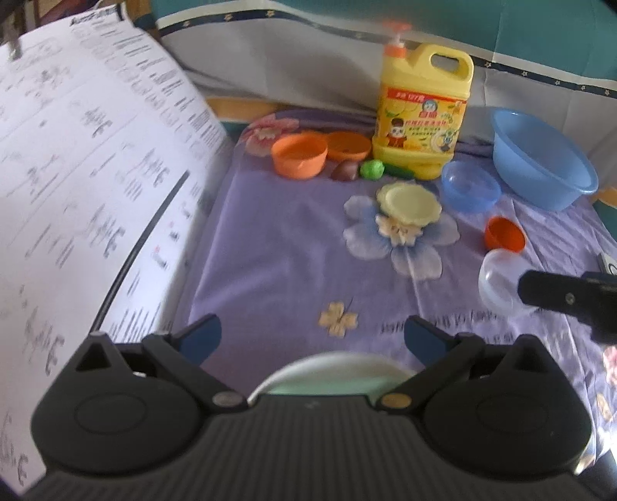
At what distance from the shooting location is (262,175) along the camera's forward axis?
460 mm

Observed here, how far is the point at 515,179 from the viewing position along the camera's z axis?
425 millimetres

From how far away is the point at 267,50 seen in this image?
0.455m

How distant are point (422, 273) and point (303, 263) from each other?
146 mm

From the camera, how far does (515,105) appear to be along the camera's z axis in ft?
1.559

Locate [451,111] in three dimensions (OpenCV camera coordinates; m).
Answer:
(0.228, -0.220, 0.385)

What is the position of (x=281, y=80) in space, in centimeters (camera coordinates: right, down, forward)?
(-5.7, -32.3, 48.5)

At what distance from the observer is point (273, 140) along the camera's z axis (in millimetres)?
524

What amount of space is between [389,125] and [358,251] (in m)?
0.224

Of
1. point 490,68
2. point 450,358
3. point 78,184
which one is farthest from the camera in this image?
point 490,68

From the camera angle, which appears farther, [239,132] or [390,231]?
[239,132]

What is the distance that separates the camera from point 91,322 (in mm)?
229

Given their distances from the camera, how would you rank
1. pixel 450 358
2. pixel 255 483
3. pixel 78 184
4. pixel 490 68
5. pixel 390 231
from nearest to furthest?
pixel 255 483 → pixel 450 358 → pixel 78 184 → pixel 390 231 → pixel 490 68

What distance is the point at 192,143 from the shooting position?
467mm

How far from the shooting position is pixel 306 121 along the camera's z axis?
53.4 centimetres

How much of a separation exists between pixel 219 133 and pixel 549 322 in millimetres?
690

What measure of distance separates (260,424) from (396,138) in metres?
0.468

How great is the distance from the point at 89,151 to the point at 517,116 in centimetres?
80.8

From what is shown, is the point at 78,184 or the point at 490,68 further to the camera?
the point at 490,68

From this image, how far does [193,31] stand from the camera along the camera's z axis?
43.3 centimetres

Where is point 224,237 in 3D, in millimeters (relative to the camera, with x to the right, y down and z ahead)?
(-115, -12, 371)

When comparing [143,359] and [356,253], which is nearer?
[143,359]

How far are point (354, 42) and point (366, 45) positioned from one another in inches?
0.93
